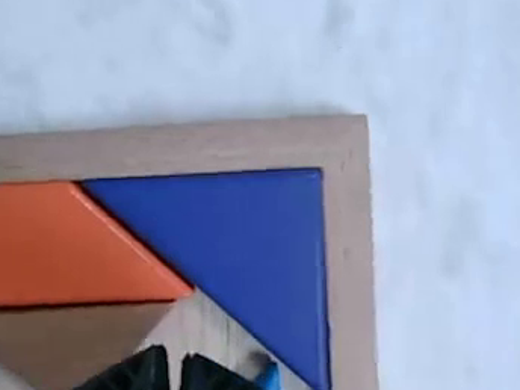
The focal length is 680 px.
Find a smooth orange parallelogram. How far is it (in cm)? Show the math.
Location: (3, 244)
Endpoints: (15, 184), (19, 305)
Span in pixels = sqrt((19 - 15)^2 + (305 - 184)^2) = 121 px
Physical span: about 2.7 cm
Distance from the camera = focal length * physical span / span in pixels = 680 * 2.7 / 121 = 15.2 cm
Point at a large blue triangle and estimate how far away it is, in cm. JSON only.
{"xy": [242, 235], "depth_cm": 14.7}
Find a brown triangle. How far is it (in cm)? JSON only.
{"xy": [61, 345], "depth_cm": 15.8}
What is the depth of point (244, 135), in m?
0.141
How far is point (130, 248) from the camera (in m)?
0.150
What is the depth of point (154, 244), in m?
0.149
